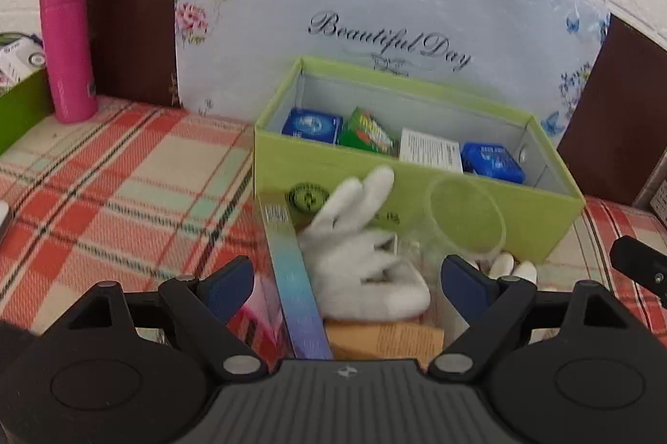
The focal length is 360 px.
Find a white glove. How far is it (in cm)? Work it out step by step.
Position in the image: (361, 251)
Opposite edges: (338, 185), (381, 322)
Size in pixels = √((381 − 338)² + (322 − 185)²) = 144 px
Physical size ≈ 9.7 cm
Distance = focal length × physical size ÷ size in pixels = 360 × 9.7 ÷ 144 = 24.2 cm
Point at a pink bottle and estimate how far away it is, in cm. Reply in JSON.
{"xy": [65, 44], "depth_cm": 30.1}
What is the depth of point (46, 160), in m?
0.287
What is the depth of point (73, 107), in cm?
34.4
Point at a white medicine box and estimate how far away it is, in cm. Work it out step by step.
Position in the image: (431, 151)
Opposite edges: (399, 143), (460, 157)
Size in pixels = √((460 − 399)² + (157 − 143)²) = 63 px
Physical size ≈ 6.4 cm
Distance = focal length × physical size ÷ size in pixels = 360 × 6.4 ÷ 63 = 36.6 cm
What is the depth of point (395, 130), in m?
0.403
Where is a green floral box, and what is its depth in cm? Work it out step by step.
Position in the image: (369, 136)
Opposite edges: (343, 125), (391, 135)
Size in pixels = √((391 − 343)² + (135 − 125)²) = 49 px
Physical size ≈ 4.9 cm
Distance = focal length × physical size ÷ size in pixels = 360 × 4.9 ÷ 49 = 36.0 cm
